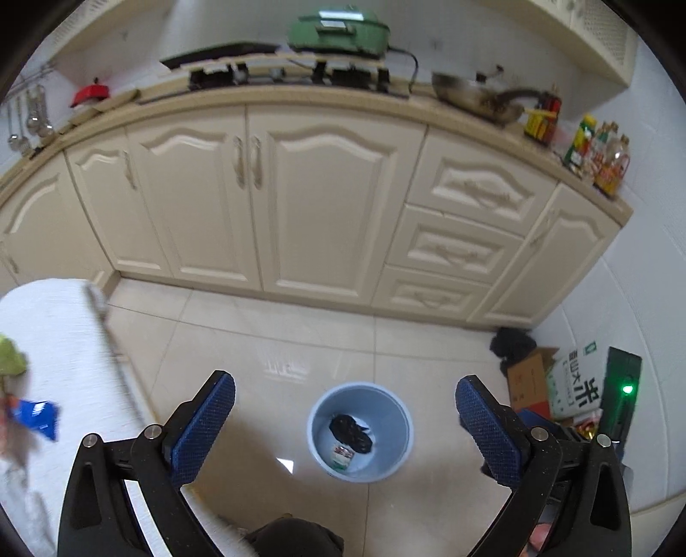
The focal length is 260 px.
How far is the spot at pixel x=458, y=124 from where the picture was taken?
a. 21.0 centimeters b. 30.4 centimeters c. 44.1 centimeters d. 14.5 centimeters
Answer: c.
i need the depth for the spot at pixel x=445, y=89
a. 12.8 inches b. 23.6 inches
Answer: b.
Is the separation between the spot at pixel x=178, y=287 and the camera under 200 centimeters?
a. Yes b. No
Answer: a.
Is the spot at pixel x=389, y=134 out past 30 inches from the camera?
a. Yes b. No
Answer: b.
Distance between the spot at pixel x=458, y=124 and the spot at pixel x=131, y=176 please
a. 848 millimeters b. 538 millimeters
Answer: a.
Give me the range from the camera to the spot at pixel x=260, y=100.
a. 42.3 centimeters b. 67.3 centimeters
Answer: a.
